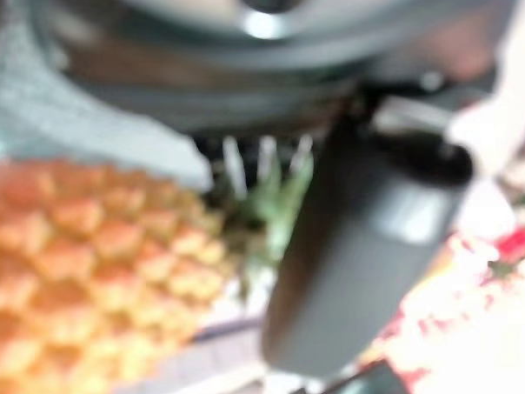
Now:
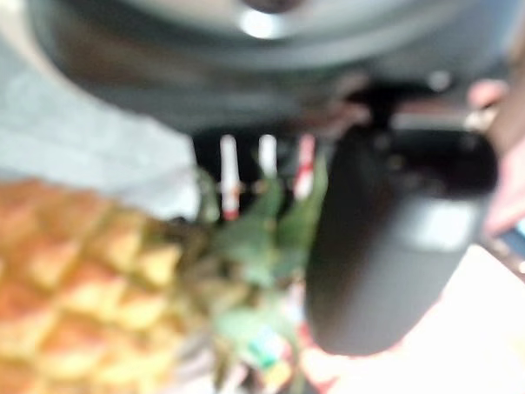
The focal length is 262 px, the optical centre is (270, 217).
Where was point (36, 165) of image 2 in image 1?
[162, 160]
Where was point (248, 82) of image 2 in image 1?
on the gripper
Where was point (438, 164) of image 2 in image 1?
on the gripper
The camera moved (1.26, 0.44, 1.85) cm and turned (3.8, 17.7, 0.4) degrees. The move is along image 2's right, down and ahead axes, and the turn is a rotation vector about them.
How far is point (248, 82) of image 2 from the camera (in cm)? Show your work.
Same point in image 1: it moves with the camera, so can't triangulate
Depth by eye ≈ 5.0 cm
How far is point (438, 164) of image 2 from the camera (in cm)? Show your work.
Same point in image 1: it moves with the camera, so can't triangulate
Depth by eye ≈ 5.0 cm
